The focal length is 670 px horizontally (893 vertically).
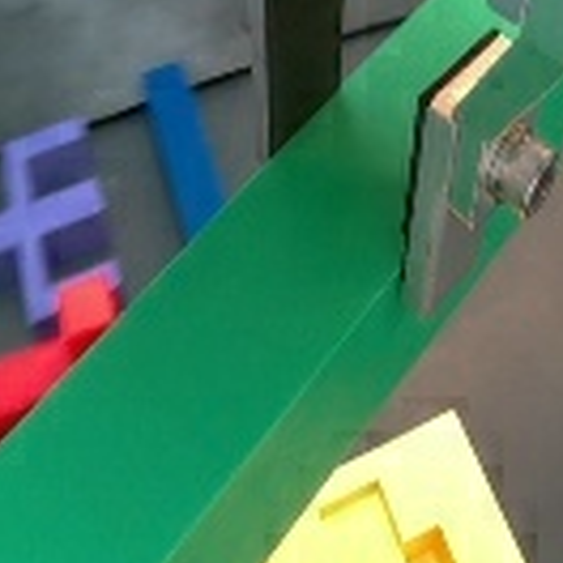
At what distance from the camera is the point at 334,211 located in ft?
0.50

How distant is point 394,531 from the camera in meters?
0.38

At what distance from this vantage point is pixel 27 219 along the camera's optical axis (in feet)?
1.76

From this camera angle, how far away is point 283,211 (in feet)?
0.50

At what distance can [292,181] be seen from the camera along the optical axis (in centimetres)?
15.7

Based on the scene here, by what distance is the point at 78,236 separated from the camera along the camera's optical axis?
544mm

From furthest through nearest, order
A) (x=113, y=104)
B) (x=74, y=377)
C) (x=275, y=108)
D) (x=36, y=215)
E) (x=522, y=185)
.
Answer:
(x=113, y=104)
(x=36, y=215)
(x=275, y=108)
(x=74, y=377)
(x=522, y=185)

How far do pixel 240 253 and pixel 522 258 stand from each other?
434mm

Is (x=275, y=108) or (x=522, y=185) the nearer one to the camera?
(x=522, y=185)

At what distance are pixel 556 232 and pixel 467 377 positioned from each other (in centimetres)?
13.9

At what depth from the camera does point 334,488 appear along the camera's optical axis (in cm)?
38.6

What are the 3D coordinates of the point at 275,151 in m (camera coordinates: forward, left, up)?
(0.167, 0.001, 0.024)

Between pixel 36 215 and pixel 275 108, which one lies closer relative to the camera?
pixel 275 108

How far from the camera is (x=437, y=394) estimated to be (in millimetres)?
474

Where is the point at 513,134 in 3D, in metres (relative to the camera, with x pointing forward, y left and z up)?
(0.117, -0.041, 0.019)

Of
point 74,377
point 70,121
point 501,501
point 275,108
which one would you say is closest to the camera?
point 74,377

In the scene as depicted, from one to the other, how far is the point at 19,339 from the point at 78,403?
418mm

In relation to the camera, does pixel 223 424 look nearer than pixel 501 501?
Yes

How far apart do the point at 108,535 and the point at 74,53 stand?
1.820ft

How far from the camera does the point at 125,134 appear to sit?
62.7 cm

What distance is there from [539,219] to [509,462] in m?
0.18

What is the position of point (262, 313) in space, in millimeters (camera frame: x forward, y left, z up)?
(140, 4, -5)

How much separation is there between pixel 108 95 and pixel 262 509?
0.54 m
